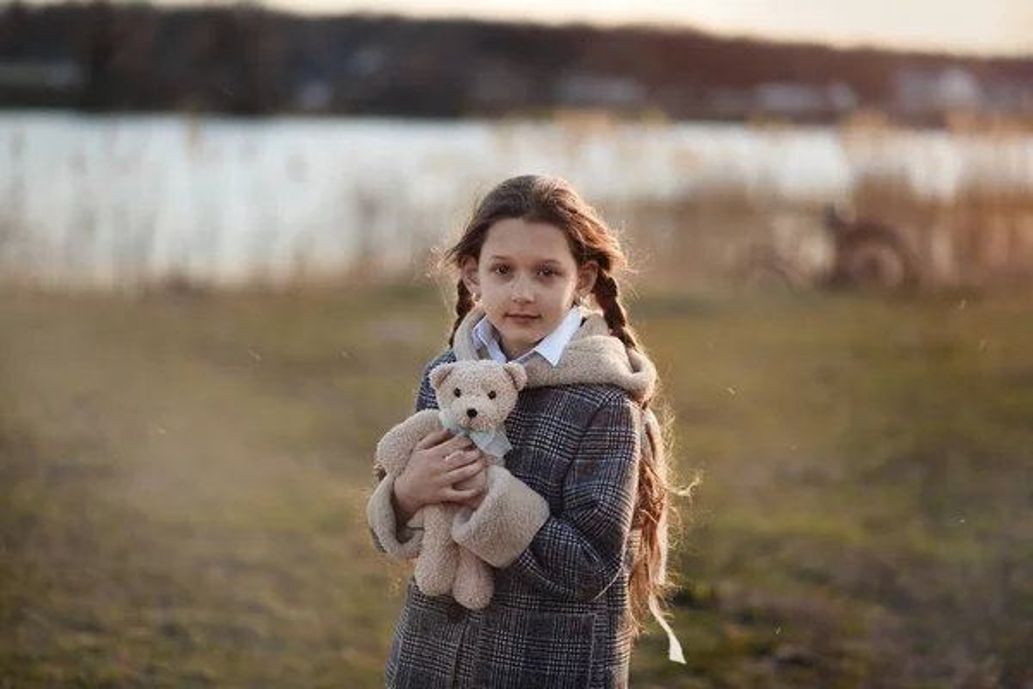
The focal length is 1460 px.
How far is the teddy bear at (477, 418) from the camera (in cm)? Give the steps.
Edge pixels: (468, 361), (430, 597)
Physical size ≈ 36.6 cm
Size in the image = √((468 - 430)² + (597 - 361)²) = 239 px
Distance from the camera = focal length · physical size / size in the image = 1460 · 36.6 / 239 = 223.6 cm
